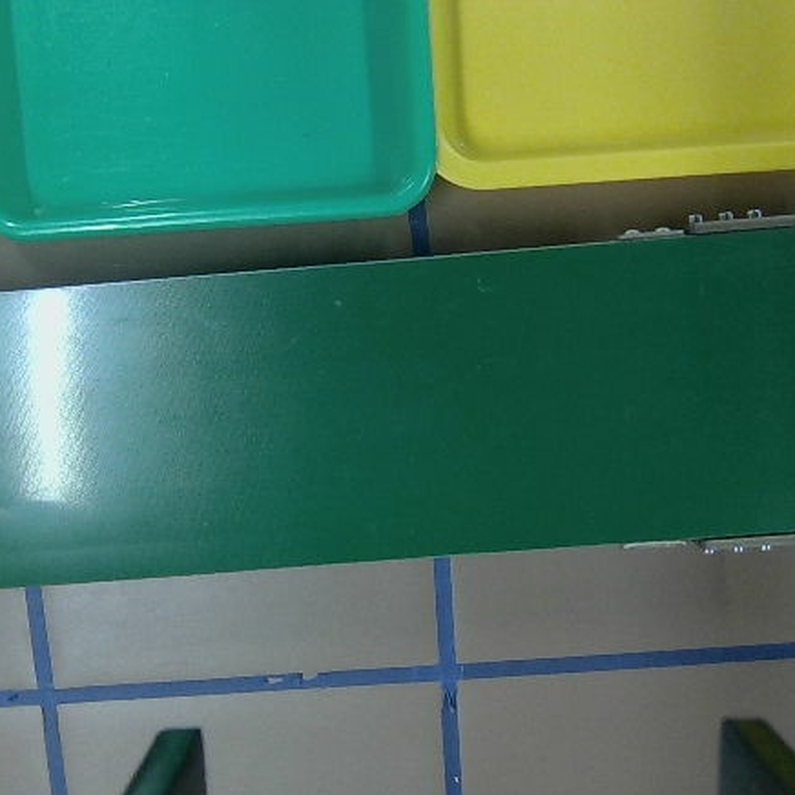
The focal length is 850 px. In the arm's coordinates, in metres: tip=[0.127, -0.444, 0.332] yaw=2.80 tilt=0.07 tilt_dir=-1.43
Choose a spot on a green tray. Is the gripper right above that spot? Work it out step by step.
Green tray: pixel (121, 117)
Going straight down, the gripper lands at: (436, 524)
Error right in the image ≈ -0.169 m
Error up in the image ≈ 0.222 m
Image right, in the arm's axes = (cos(yaw), sin(yaw)) = (cos(2.80), sin(2.80)) = (-0.942, 0.335)
Image up, in the arm's axes = (-sin(yaw), cos(yaw)) = (-0.335, -0.942)
Move = error right × image right + error up × image up = -0.169 × (-0.942, 0.335) + 0.222 × (-0.335, -0.942) = (0.085, -0.266) m
Target = tip + move = (0.127, -0.444) + (0.085, -0.266) = (0.212, -0.710) m
Distance to move = √(0.085² + (-0.266)²) = 0.279 m
Lined up (within 0.02 m)? 0.279 ≥ 0.02, so no
